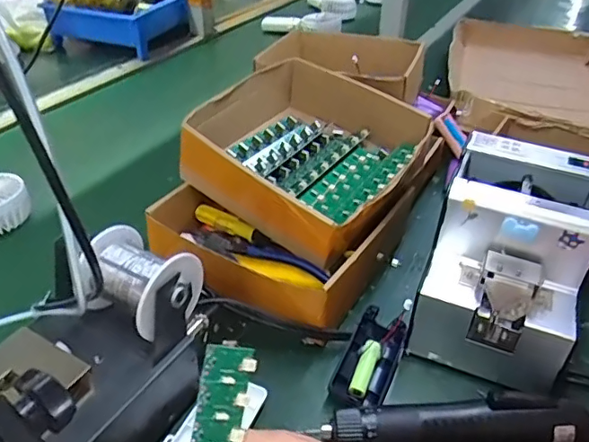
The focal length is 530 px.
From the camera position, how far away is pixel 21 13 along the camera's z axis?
1.045 meters

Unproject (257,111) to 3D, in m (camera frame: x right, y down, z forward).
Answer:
(-0.044, -0.129, 0.632)

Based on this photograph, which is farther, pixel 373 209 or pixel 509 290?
pixel 373 209

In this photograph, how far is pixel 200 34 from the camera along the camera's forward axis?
116.2 centimetres

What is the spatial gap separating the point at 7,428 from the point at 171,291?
155mm

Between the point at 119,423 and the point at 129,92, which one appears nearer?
the point at 119,423

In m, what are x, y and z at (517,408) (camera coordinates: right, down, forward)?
(0.166, 0.140, 0.390)

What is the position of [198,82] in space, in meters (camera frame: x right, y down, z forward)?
(-0.219, -0.319, 1.237)

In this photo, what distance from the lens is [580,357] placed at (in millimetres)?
487

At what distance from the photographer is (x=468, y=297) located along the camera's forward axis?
0.470 m

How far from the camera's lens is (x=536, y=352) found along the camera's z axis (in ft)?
1.362

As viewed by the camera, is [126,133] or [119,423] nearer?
[119,423]

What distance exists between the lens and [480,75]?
99.1cm

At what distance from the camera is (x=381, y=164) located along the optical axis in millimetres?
562

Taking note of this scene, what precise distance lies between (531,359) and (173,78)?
3.315 feet

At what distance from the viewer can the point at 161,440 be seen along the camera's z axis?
1.295 ft

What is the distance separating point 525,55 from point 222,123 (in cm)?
82.2

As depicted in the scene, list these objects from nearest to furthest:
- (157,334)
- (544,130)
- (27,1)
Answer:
(157,334)
(544,130)
(27,1)

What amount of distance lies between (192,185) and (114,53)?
25.19 inches

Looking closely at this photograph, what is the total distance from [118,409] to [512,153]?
1.280ft

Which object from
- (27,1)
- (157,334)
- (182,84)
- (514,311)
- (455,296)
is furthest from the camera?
(182,84)

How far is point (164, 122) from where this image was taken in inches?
50.98

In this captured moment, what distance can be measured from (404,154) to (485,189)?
14.4 centimetres
